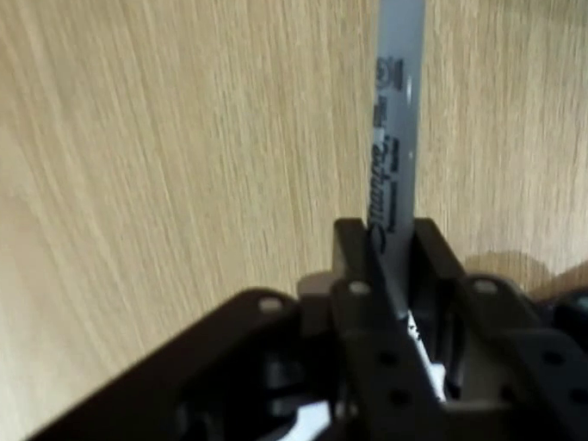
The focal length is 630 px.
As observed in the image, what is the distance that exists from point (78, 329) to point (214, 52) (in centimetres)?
17.5

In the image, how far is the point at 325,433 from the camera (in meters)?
0.094

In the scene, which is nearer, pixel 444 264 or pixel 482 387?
pixel 482 387

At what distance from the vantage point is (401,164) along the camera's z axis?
0.147 meters

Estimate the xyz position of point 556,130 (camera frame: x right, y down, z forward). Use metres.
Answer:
(0.110, -0.038, 0.268)

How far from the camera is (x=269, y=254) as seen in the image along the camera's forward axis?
309 mm

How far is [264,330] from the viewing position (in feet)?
0.371

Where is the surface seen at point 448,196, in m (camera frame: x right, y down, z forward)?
(0.069, -0.011, 0.287)

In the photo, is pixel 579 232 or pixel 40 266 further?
pixel 40 266

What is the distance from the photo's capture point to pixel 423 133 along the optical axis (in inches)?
10.74

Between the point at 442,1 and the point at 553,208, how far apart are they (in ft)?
0.350

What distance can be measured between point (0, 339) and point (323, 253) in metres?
0.192

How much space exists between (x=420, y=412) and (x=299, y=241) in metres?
0.218

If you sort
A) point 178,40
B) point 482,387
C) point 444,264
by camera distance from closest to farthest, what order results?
point 482,387 → point 444,264 → point 178,40

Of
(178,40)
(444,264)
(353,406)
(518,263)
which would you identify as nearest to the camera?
(353,406)

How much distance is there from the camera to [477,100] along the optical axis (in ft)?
0.866

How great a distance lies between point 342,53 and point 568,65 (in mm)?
90

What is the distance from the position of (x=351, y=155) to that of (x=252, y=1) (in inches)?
3.10

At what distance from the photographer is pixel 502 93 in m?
0.262

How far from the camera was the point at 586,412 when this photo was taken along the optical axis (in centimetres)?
8.8

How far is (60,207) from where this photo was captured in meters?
0.306

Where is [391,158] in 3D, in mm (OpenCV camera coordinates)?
(22, -14, 147)

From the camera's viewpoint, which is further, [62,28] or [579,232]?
[579,232]
